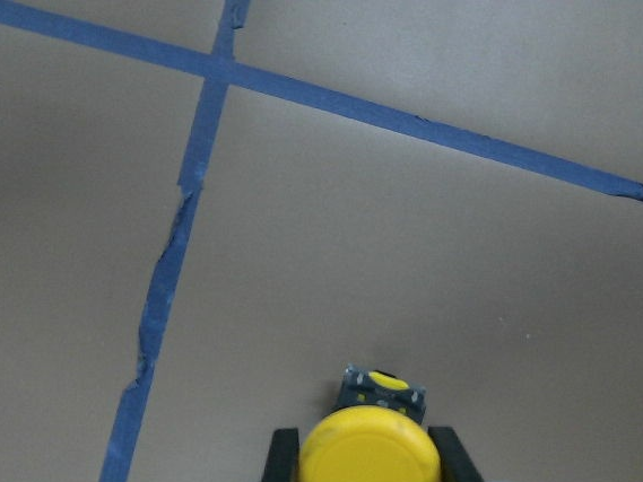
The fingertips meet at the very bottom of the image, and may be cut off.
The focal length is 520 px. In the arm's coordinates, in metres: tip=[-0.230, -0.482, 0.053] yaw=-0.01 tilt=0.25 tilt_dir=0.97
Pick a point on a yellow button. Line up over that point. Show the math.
Yellow button: at (370, 469)
Where the gripper would land: (363, 463)
Offset right in the image ~ -0.005 m
Offset up in the image ~ 0.007 m
Image right, in the arm's axes = (cos(yaw), sin(yaw)) = (cos(-0.01), sin(-0.01)) = (1.000, -0.010)
Image up, in the arm's axes = (-sin(yaw), cos(yaw)) = (0.010, 1.000)
Move = offset right * image right + offset up * image up = -0.005 * (1.000, -0.010) + 0.007 * (0.010, 1.000) = (-0.005, 0.007) m
Goal = tip + move = (-0.230, -0.482) + (-0.005, 0.007) = (-0.235, -0.475) m
Length of the move = sqrt((-0.005)**2 + 0.007**2) = 0.009 m
Already lined up (within 0.02 m)? 0.009 < 0.02, so yes
